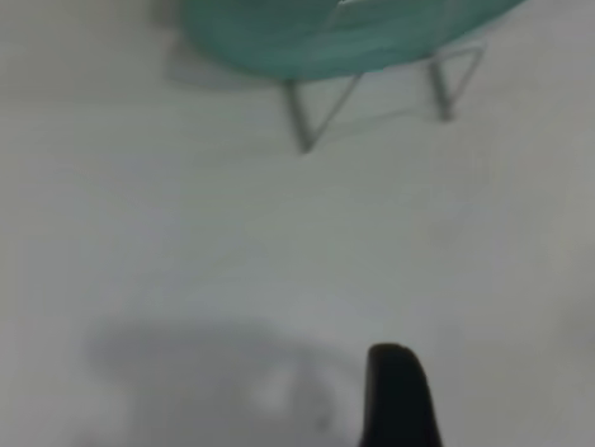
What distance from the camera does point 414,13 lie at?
407 mm

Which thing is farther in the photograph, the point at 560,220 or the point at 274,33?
the point at 560,220

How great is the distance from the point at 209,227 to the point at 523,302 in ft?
0.594

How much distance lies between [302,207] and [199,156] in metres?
0.065

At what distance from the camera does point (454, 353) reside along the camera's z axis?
0.436 m

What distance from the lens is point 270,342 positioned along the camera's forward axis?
42.7 cm

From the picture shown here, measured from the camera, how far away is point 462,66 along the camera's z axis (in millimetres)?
461

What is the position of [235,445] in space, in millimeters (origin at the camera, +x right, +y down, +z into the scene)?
(-33, 119, 417)

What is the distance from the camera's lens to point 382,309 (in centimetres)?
43.6

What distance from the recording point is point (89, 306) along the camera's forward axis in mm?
421

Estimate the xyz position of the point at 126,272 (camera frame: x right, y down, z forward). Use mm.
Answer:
(-94, 27, 425)

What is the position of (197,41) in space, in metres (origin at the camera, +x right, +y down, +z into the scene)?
(-0.049, -0.089, 0.378)

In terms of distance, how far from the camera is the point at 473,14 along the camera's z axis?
421mm

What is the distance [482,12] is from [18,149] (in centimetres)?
26.4

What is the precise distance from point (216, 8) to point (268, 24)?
33 mm

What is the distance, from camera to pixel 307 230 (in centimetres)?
43.8

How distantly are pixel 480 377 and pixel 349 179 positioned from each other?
13.2cm

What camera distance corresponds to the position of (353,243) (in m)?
0.440

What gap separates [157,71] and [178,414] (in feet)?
0.632
